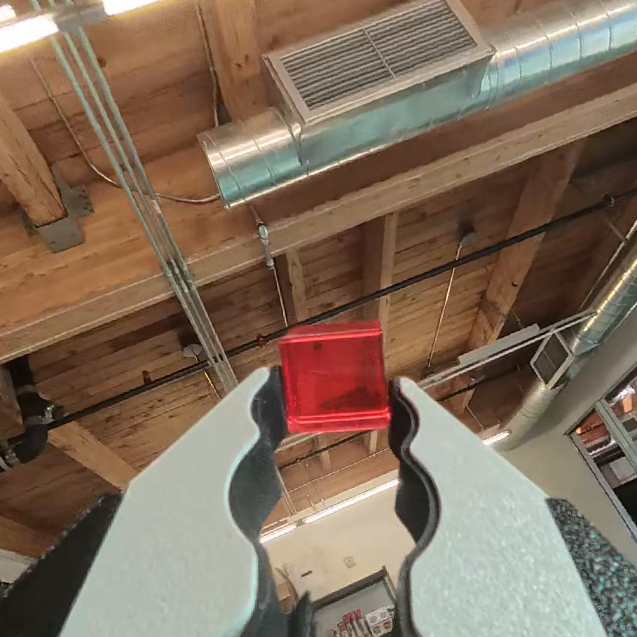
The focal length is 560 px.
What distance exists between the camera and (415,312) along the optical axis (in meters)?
5.04

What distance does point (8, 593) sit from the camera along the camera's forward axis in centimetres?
7.1

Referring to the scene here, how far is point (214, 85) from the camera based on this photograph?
266.4 centimetres

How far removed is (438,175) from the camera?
110.55 inches

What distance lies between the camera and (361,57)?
205.8cm

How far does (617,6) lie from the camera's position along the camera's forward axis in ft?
7.53

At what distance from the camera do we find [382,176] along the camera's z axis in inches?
106.29

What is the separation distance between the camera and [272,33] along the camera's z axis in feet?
8.58

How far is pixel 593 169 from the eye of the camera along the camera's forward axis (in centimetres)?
436.5
